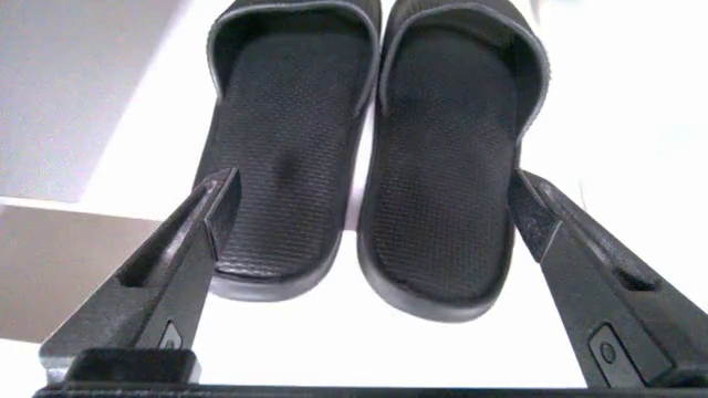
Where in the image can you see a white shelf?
(142, 138)

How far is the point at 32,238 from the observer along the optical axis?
161mm
